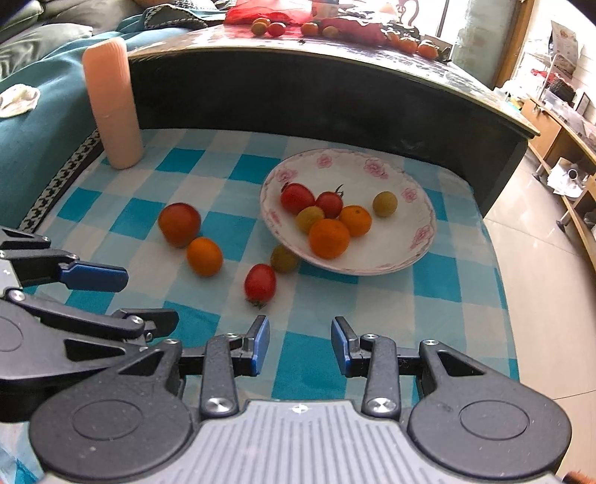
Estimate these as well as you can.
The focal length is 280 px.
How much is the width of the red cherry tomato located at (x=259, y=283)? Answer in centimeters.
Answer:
Around 3 centimeters
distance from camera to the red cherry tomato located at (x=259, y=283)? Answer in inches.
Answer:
Around 9 inches
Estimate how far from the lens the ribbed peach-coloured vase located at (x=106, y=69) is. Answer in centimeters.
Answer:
Around 21 centimeters
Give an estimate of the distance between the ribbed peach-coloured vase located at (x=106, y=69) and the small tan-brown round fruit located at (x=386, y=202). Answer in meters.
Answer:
Around 0.37 meters
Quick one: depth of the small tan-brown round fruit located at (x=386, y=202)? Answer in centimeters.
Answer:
Around 28 centimeters
